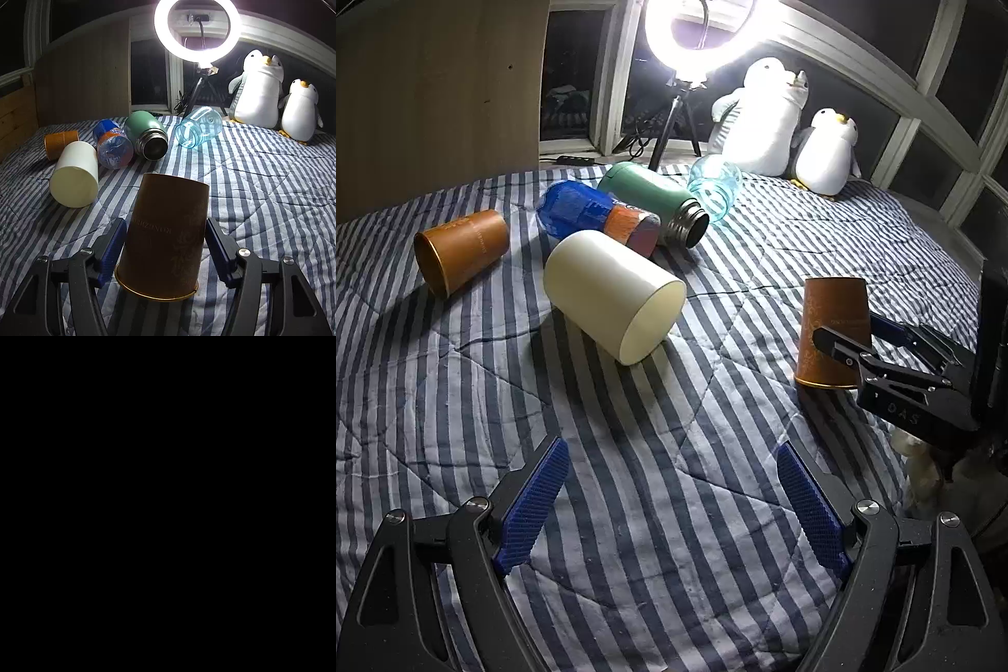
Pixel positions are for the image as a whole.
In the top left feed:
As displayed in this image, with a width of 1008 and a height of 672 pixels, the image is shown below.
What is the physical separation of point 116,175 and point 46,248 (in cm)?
17.6

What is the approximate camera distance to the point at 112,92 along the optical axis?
1.682 ft

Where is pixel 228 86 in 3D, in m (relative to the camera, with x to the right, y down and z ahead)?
(0.219, -0.299, 0.495)

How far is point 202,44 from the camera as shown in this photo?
14.57 inches

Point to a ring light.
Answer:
(196,28)

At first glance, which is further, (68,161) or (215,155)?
(215,155)

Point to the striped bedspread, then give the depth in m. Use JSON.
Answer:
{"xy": [280, 207], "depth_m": 0.198}

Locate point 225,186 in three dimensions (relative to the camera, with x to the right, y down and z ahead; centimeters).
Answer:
(9.3, 3.0, 24.3)

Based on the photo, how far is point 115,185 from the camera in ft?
0.843

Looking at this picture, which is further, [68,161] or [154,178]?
[68,161]

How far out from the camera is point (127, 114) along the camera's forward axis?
0.536 m

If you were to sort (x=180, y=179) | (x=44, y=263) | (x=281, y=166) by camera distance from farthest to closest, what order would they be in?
(x=281, y=166) → (x=180, y=179) → (x=44, y=263)

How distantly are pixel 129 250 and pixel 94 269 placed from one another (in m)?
0.035

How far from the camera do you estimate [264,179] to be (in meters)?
0.253

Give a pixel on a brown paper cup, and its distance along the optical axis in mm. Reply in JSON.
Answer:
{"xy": [166, 238], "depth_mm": 94}

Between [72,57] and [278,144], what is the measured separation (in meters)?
0.819

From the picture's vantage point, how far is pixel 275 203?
20.4 centimetres

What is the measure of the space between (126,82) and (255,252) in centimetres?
58.0

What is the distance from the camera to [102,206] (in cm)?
22.0

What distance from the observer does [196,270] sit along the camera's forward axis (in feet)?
0.326
